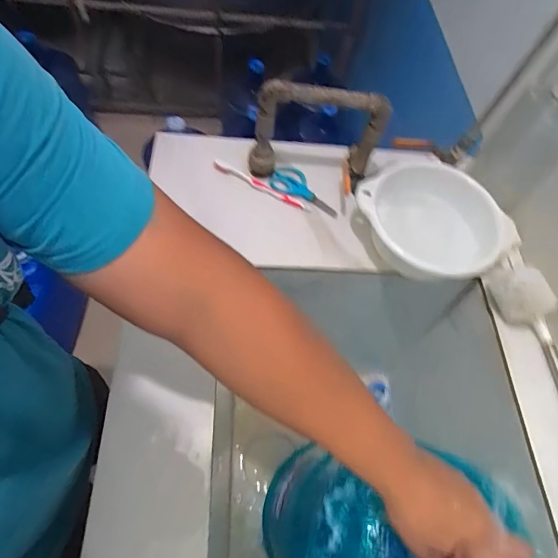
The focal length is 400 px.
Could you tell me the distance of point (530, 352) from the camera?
583 mm

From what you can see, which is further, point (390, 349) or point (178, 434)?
point (390, 349)

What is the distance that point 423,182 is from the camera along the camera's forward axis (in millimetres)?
650

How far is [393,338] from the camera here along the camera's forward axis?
2.628 ft

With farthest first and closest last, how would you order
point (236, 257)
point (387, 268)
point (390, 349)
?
point (390, 349), point (387, 268), point (236, 257)

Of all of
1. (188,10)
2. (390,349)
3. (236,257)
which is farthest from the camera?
(188,10)

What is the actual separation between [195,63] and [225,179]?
129.8cm

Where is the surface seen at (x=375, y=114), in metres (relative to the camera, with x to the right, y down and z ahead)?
(0.141, -0.243, 0.588)

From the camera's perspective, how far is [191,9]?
1.566 m

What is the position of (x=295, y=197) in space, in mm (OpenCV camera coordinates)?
(28, -136, 669)

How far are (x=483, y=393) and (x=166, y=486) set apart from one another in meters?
0.600

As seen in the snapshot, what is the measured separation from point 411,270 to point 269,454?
52.1cm

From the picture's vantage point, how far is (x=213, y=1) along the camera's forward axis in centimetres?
155.8

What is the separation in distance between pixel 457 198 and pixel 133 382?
1.780ft

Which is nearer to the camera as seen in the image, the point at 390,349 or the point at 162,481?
the point at 162,481

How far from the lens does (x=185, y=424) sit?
1.588ft

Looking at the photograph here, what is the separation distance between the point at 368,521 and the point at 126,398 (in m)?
0.309

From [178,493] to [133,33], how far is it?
1.835 meters

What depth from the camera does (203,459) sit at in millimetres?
469

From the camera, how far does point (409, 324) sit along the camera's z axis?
0.775m

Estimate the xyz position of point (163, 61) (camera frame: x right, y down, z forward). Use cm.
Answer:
(-50.3, -94.6, 173.4)

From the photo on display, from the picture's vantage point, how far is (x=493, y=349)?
72.0 centimetres

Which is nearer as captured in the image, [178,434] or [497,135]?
[178,434]
